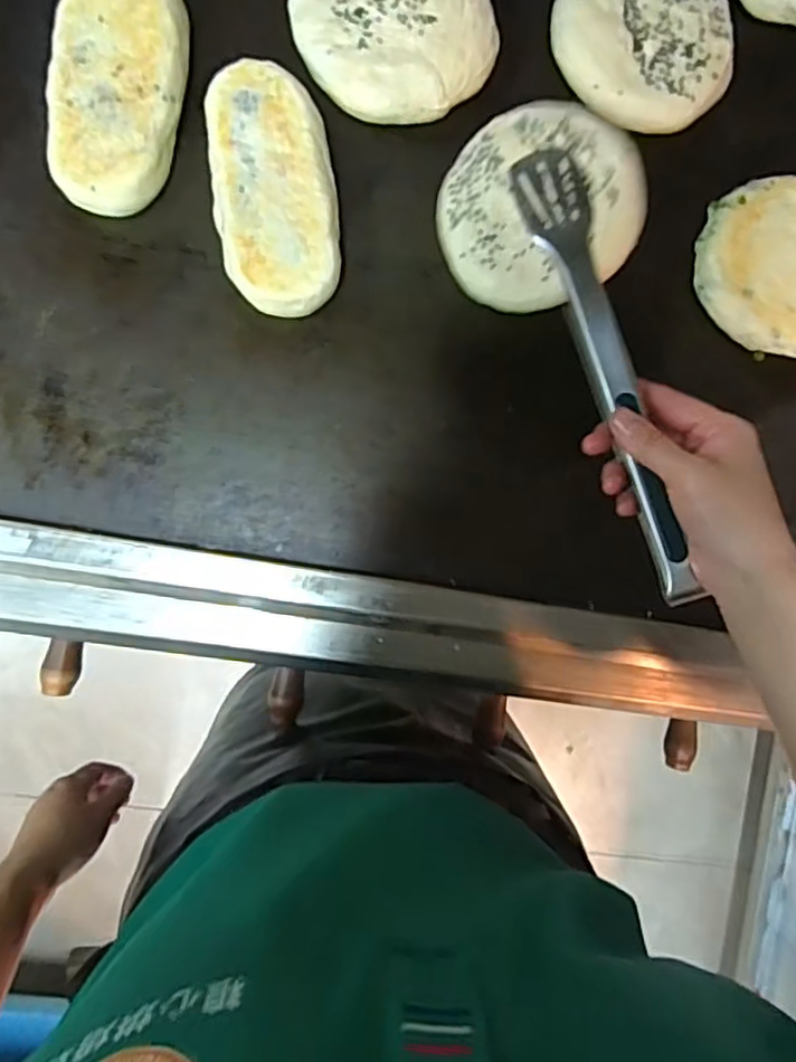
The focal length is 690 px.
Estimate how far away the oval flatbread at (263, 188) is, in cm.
41.1
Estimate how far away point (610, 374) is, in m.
0.40
